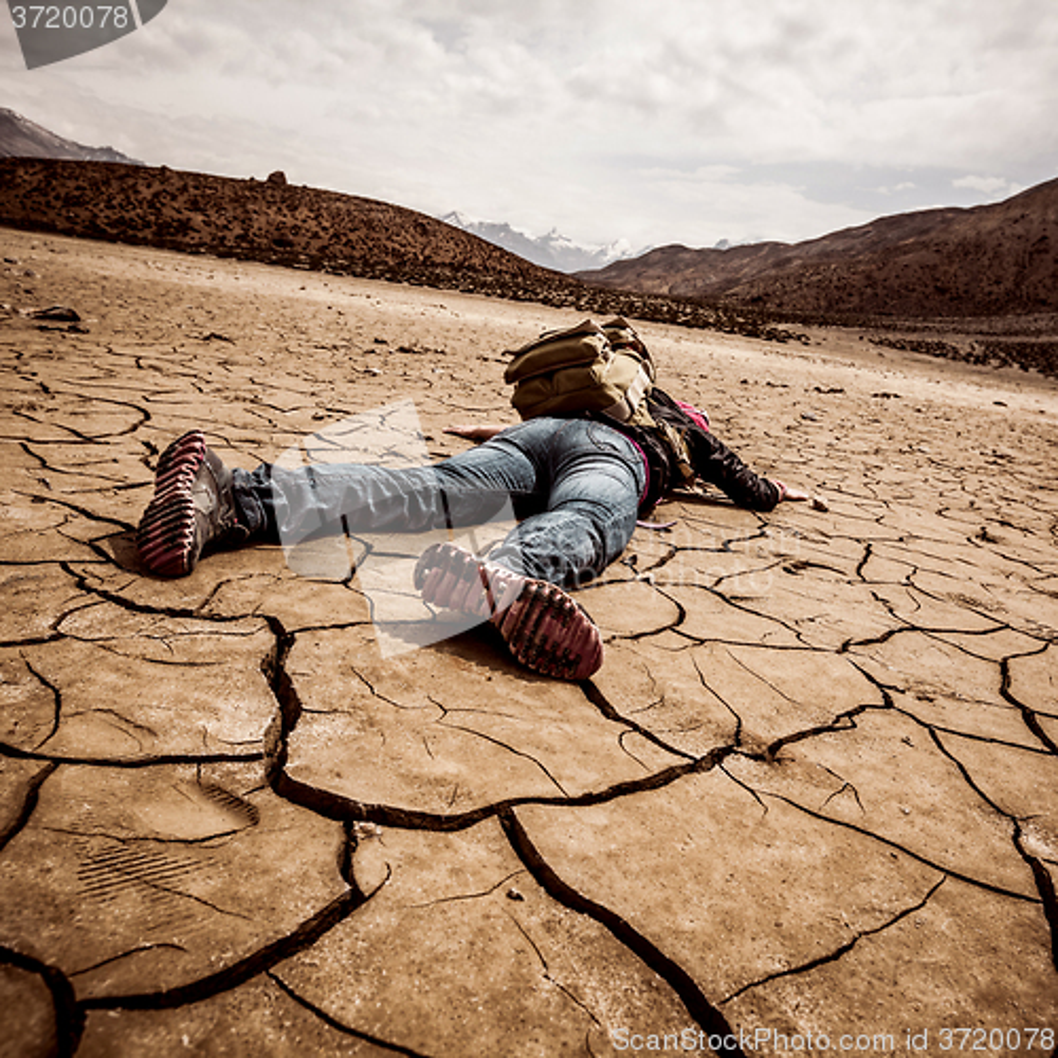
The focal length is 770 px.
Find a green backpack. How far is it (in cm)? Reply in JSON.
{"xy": [585, 373], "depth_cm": 160.6}
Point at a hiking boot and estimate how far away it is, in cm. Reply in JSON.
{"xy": [515, 610], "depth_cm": 111.9}
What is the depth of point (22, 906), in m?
0.73
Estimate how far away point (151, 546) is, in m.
1.23
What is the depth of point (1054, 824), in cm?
103.0
